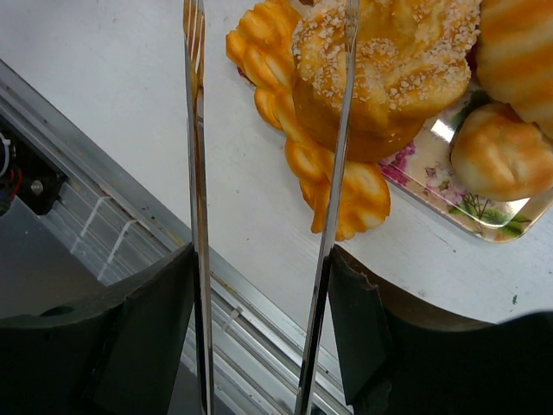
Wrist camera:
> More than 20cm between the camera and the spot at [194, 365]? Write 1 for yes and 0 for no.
1
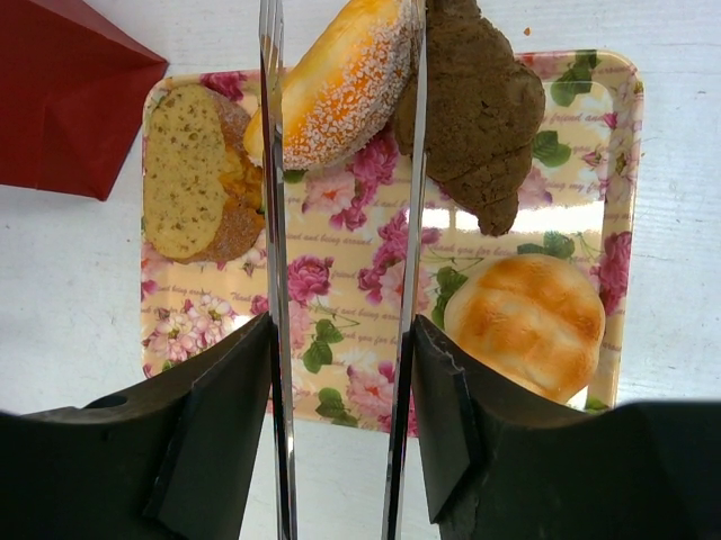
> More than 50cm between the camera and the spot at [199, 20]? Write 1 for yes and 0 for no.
0
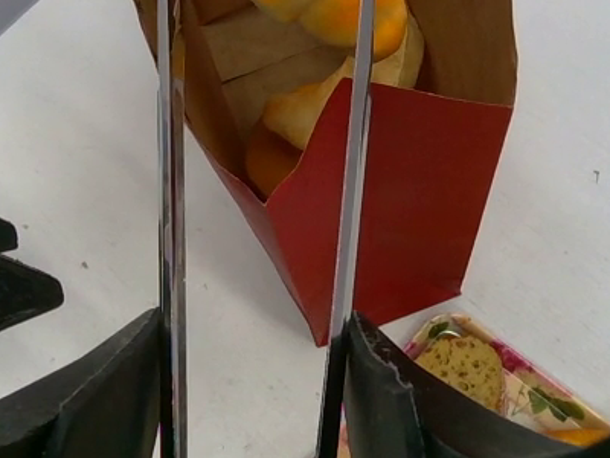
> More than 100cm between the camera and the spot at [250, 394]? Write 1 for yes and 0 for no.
0
